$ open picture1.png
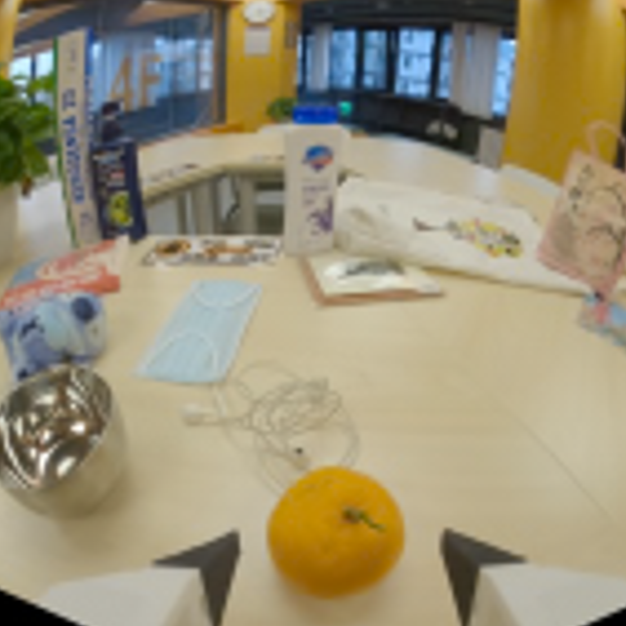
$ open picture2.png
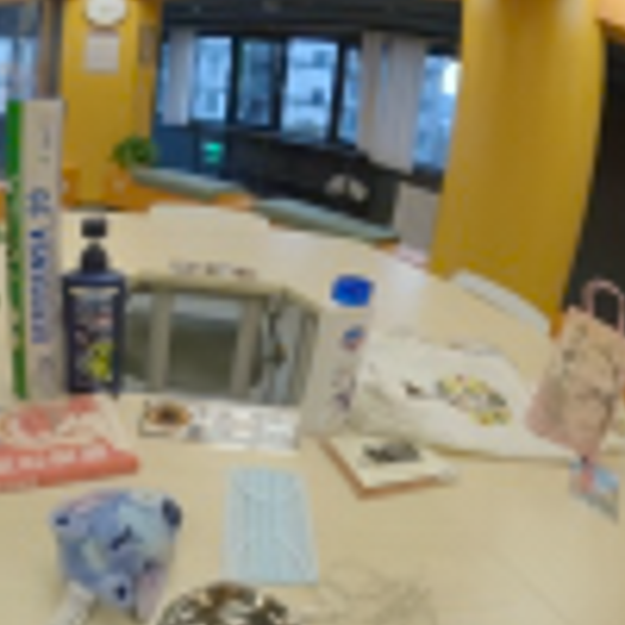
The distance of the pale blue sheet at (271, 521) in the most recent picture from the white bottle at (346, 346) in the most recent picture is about 23 cm.
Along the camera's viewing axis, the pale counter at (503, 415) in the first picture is 30 cm out.
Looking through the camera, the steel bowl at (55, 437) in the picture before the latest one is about 24 cm away.
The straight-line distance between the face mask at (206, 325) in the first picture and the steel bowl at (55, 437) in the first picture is 19 cm.
